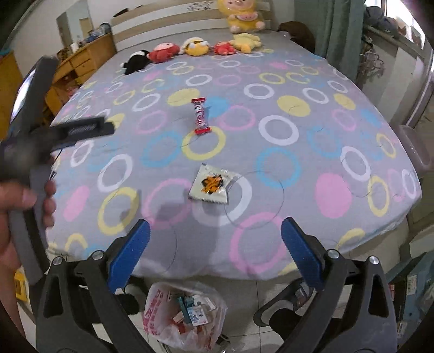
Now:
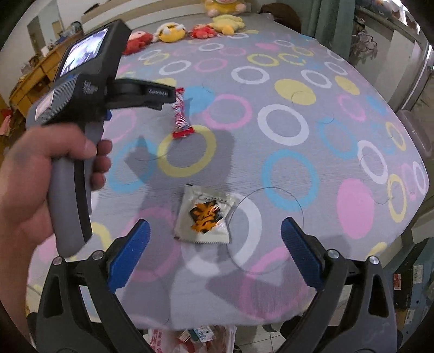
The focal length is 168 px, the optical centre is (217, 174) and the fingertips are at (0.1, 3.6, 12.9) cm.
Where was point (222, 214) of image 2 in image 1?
[223, 183]
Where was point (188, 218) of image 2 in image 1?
[200, 185]
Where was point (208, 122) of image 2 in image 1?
[221, 125]
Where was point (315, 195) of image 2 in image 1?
[296, 180]
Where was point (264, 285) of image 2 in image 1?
[250, 239]
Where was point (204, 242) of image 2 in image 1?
[209, 201]
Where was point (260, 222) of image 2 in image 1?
[250, 193]
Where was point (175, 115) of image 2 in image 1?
[197, 118]
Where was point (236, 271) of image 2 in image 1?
[229, 224]
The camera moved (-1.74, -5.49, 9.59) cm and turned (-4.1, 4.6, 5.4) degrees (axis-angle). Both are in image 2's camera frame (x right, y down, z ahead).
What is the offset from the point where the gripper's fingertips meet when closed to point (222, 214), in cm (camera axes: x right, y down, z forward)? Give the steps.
In image 1: (223, 183)
Lens distortion: small
Corrected for the turn = (223, 183) rotated by (4.1, -4.6, -5.4) degrees = (210, 171)
Disparity in y = 171 - 214 = -43 px
Pixels from centre = 171 - 174 = -3 px
Depth = (focal length * move down - pixels from centre * move ahead) / disparity = (168 * (-5.49) - (-3) * 9.59) / (-43) = (-922.32 - (-28.77)) / (-43) = -893.55 / (-43) = 20.8 cm
Right of the camera = (x - centre x) * depth / focal length = (222 - 217) * 20.8 / 168 = 0.6 cm
Down from the camera = (y - centre y) * depth / focal length = (214 - 174) * 20.8 / 168 = 5.0 cm
Offset = (right, down, depth) - fingertips = (0.6, 5.0, 20.8) - (0.1, 3.6, 12.9) = (0.5, 1.4, 7.9) cm
Between the fingers? no
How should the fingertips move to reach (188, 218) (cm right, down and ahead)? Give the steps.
In image 1: (200, 185)
Lens distortion: small
Corrected for the turn = (200, 185) rotated by (4.1, -4.6, -5.4) degrees = (187, 175)
Disparity in y = 175 - 218 = -43 px
Pixels from centre = 175 - 174 = 1 px
Depth = (focal length * move down - pixels from centre * move ahead) / disparity = (168 * (-5.49) - 1 * 9.59) / (-43) = (-922.32 - 9.59) / (-43) = -931.91 / (-43) = 21.7 cm
Right of the camera ~ -3.8 cm
Down from the camera ~ 5.9 cm
Offset = (right, down, depth) - fingertips = (-3.8, 5.9, 21.7) - (0.1, 3.6, 12.9) = (-3.9, 2.3, 8.8) cm
Between the fingers? no
